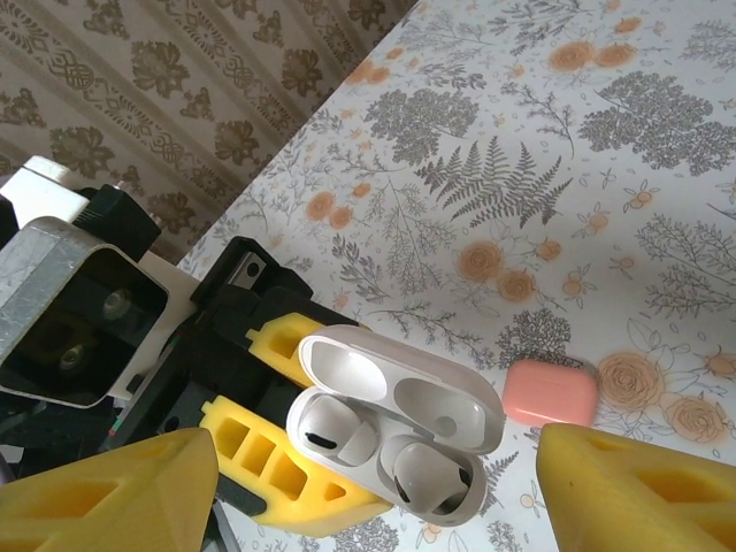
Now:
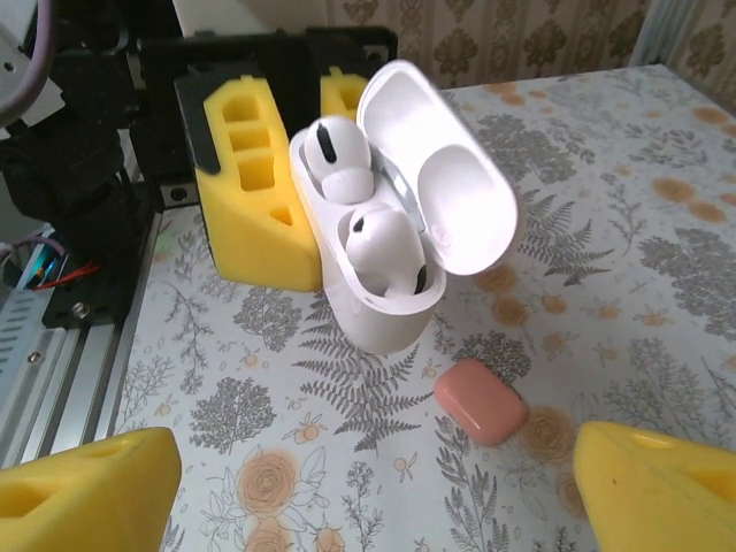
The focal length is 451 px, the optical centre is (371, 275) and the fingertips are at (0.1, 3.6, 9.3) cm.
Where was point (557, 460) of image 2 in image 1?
[653, 400]
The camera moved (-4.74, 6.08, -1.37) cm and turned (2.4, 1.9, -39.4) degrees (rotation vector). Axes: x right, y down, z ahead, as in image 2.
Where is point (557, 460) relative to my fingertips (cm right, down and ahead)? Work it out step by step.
In image 1: (653, 400)
Lens distortion: small
Corrected for the turn = (653, 400) rotated by (-2.4, -1.9, 39.4) degrees = (490, 564)
Parallax in y = 564 - 460 = 104 px
Pixels from centre = 564 - 275 = 289 px
Depth = (focal length * move down - pixels from centre * move ahead) / parallax = (451 * 6.08 - 289 * (-1.37)) / 104 = (2742.08 - (-395.93)) / 104 = 3138.01 / 104 = 30.2 cm
Right of the camera: about 12.6 cm
Down from the camera: about 12.5 cm
Offset = (right, down, depth) - fingertips = (12.6, 12.5, 30.2) - (0.1, 3.6, 9.3) = (12.5, 8.9, 20.9) cm
Between the fingers? no
